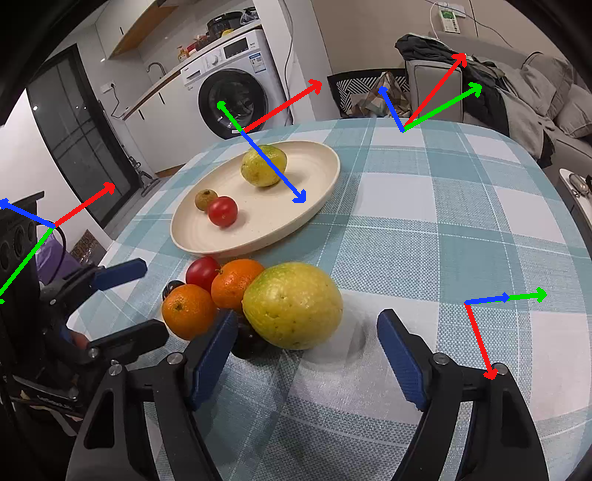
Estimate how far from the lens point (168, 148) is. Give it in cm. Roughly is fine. ~158cm
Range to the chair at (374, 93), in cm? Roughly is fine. ~110cm
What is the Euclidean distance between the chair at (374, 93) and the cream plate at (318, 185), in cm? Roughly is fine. ~135cm
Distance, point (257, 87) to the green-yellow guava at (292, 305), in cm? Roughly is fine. ~120cm
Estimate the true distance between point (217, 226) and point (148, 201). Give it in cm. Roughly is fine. ~29cm
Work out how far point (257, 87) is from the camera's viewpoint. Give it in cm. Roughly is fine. ~89cm
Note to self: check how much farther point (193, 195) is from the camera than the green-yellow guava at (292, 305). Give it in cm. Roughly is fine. ~16cm
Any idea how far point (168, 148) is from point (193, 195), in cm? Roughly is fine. ~191cm
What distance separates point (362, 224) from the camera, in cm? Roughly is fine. ~18cm
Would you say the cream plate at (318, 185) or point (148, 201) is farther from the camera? Point (148, 201)
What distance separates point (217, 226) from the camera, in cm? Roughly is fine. ~23cm
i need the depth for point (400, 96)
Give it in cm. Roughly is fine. ~107cm
